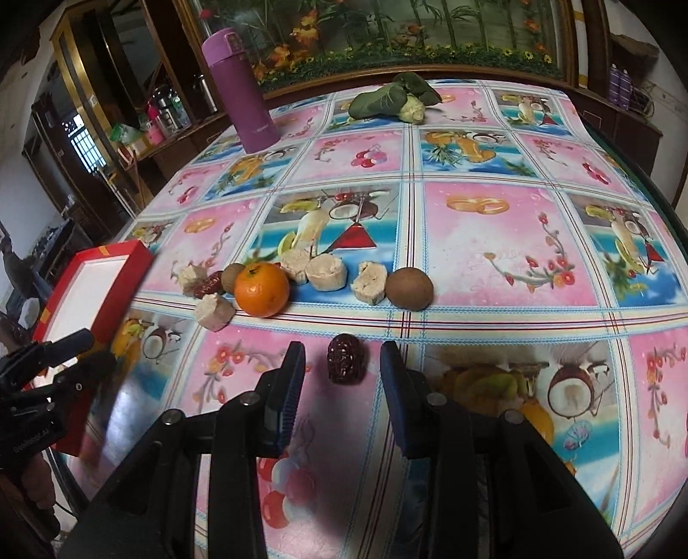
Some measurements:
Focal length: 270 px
<question>In a pixel editor, which arrow, left or right, would you hold to drag a marker placed on the purple flask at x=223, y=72 over to the brown kiwi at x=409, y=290?</question>
<answer>Right.</answer>
<question>Within the frame, could more equal-width items be lined up side by side to the right of the purple flask than to its left?</question>
<answer>Yes.</answer>
<question>If the brown kiwi and the orange at x=261, y=286 swapped places, which one would move leftward in the picture, the brown kiwi or the orange at x=261, y=286?</question>
<answer>The brown kiwi.</answer>
<question>If the screen darkens row by row starting at the top, which of the brown kiwi or the purple flask goes dark first?</question>
<answer>The purple flask.</answer>
<question>To make the purple flask as far from the camera as the orange at x=261, y=286, which way would the purple flask need to move, away from the camera or toward the camera?</question>
<answer>Toward the camera.</answer>
